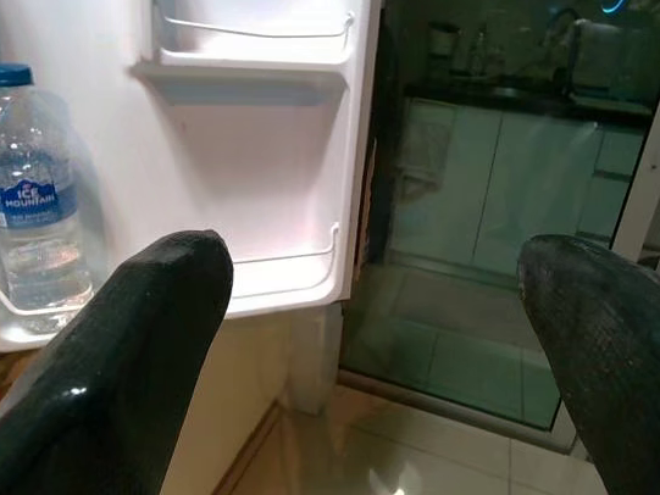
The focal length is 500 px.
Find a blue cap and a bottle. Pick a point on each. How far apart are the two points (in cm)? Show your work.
Blue cap: at (4, 73), depth ≈ 32.3 cm
Bottle: at (26, 165), depth ≈ 34.5 cm
Offset across the image ≈ 5.8 cm
Depth offset = 34.5 - 32.3 = 2.2 cm
Distance = √(offset across the image² + depth offset²) = √(5.8² + 2.2²) = 6.2 cm
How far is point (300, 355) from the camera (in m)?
1.105
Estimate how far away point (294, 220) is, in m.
0.486
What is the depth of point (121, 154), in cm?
40.5
